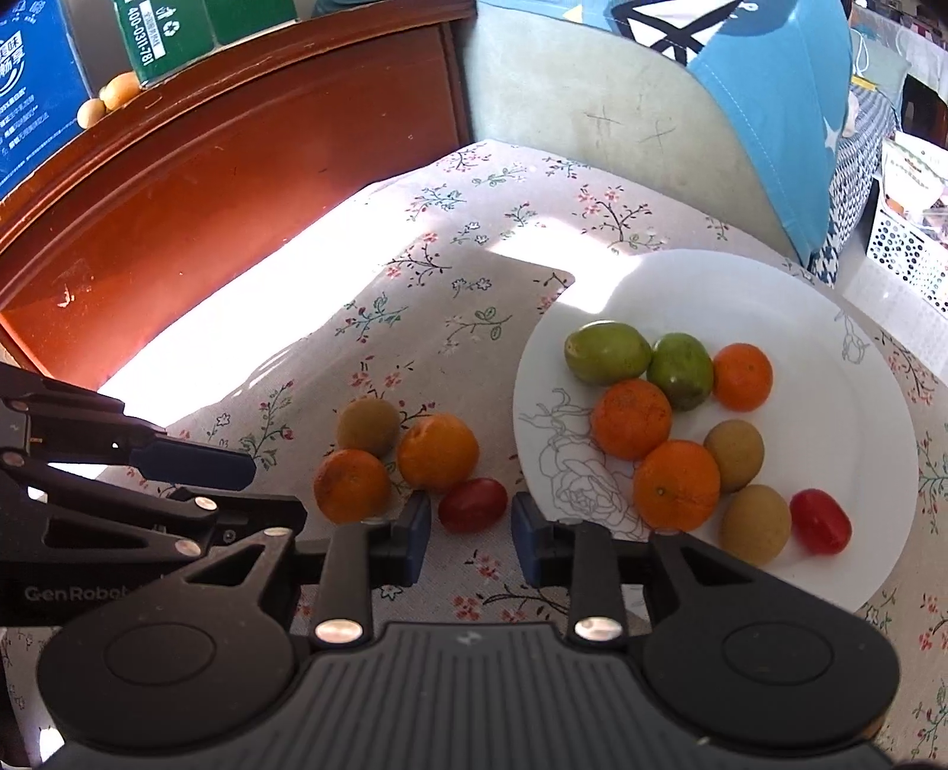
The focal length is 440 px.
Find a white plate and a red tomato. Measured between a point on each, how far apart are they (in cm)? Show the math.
White plate: pixel (834, 423), depth ≈ 15.4 cm
Red tomato: pixel (472, 506), depth ≈ 16.0 cm
Gap across the image ≈ 17.3 cm
Depth gap = 16.0 − 15.4 = 0.6 cm
Total distance = √(gap across the image² + depth gap²) = √(17.3² + 0.6²) = 17.3 cm
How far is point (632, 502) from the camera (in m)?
0.159
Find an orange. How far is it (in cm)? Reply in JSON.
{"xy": [630, 418], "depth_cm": 15.3}
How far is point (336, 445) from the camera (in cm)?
20.2
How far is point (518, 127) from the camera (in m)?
0.341
